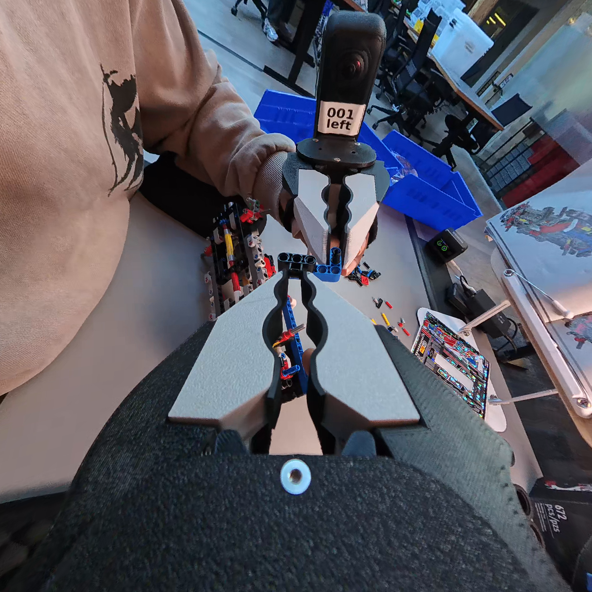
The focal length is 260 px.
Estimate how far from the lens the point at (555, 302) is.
344 millimetres.
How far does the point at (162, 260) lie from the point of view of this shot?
328 millimetres.
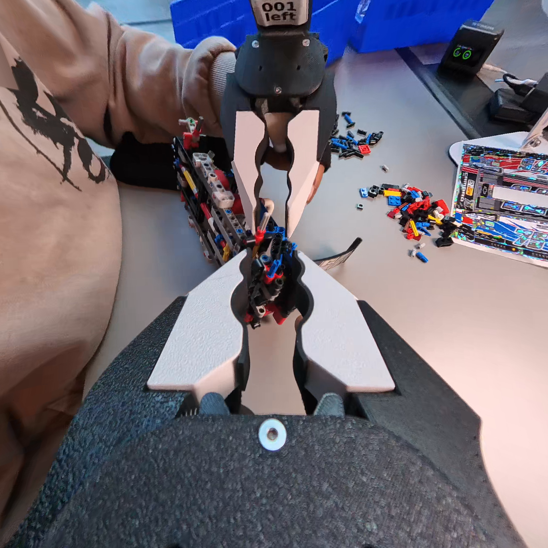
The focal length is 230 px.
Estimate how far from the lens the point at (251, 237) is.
185 millimetres.
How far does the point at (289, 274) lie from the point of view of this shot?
178 millimetres.
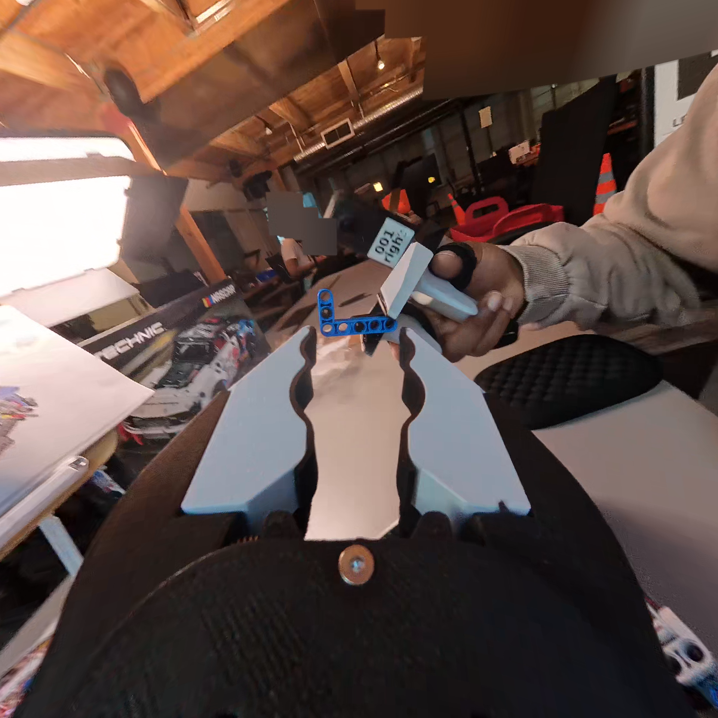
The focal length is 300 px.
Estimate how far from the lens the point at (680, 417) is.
273 millimetres.
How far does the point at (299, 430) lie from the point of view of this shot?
80 millimetres.
